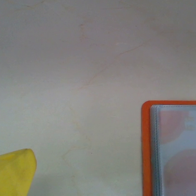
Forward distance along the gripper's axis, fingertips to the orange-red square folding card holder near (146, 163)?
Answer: 31mm
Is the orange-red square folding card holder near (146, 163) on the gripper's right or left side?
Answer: right
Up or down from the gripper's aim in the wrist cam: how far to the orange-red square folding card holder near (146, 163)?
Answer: down by 39mm
